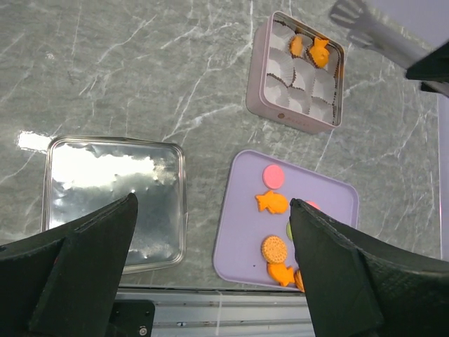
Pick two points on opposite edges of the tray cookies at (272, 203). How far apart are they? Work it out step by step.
True size ~ 3.9 cm
Edges: (272, 191), (272, 213)
Size in pixels = 213 - 191 = 22 px
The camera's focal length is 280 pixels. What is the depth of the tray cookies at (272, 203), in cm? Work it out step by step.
Distance from the camera = focal length * true size / size in pixels = 280 * 3.9 / 22 = 49.6 cm
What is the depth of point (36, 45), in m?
0.368
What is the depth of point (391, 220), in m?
0.640
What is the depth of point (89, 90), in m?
0.391
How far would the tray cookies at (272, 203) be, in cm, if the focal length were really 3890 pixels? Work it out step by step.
Distance from the camera = focal length * true size / size in pixels = 3890 * 3.9 / 22 = 689.6 cm
